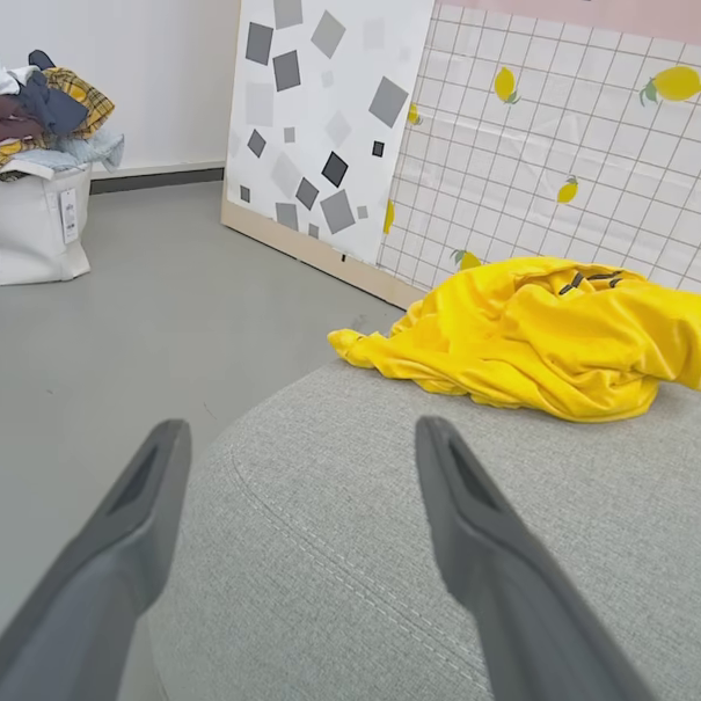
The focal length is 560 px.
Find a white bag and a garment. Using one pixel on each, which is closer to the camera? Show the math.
White bag: pixel (4, 219), depth ≈ 108.5 cm
Garment: pixel (548, 336), depth ≈ 35.8 cm
Compare the depths: 35.8 < 108.5
Closer: garment
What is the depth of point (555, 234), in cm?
104.4
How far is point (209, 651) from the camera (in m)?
0.344
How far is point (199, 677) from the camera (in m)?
0.361
